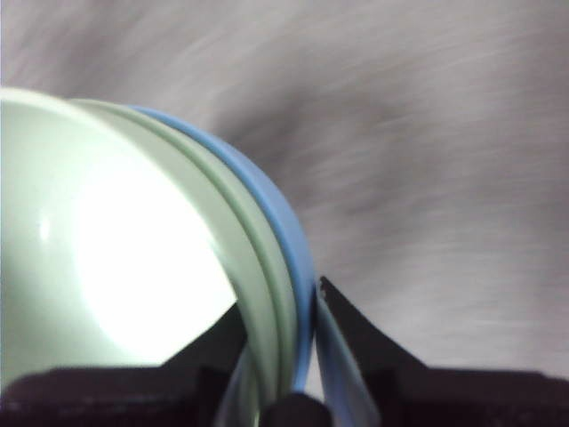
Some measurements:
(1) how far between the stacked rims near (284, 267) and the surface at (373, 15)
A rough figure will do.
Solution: About 17 cm.
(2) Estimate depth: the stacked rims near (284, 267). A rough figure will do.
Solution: The camera is 11 cm from the stacked rims near (284, 267).
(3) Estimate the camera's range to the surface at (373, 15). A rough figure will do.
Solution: It's 22 cm away.
